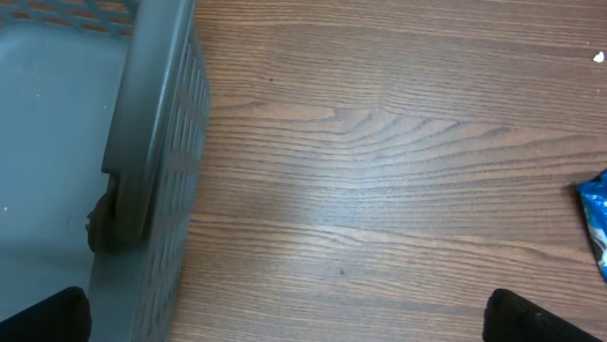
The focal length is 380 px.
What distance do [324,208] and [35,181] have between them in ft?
0.988

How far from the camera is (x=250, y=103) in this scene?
0.395 meters

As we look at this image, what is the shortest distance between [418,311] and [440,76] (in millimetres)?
250

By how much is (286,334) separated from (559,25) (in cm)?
44.3

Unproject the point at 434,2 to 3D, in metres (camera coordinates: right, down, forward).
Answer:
(0.141, -0.182, 0.414)

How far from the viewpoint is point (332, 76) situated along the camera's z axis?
0.402 metres

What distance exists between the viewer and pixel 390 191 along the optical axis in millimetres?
402

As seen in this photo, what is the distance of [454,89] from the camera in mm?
411

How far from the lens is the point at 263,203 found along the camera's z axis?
391 mm

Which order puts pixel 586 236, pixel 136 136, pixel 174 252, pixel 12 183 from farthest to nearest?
1. pixel 586 236
2. pixel 12 183
3. pixel 174 252
4. pixel 136 136

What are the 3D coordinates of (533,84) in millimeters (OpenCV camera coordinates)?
(248, -93, 418)

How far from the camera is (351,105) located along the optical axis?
402 mm

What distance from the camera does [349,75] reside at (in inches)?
15.89

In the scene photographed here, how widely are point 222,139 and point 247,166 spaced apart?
0.040m

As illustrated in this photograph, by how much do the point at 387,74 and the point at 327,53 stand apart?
0.222ft

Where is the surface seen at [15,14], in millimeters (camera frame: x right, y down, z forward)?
(-277, -151, 344)

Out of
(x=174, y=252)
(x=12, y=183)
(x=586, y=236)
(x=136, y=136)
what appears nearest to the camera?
(x=136, y=136)

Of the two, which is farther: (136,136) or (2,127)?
(2,127)

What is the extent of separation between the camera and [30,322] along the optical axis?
0.234ft

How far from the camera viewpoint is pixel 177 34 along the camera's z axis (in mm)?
151

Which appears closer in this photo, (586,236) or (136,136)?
(136,136)

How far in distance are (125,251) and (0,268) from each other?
1.066ft

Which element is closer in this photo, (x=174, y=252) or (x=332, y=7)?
(x=174, y=252)
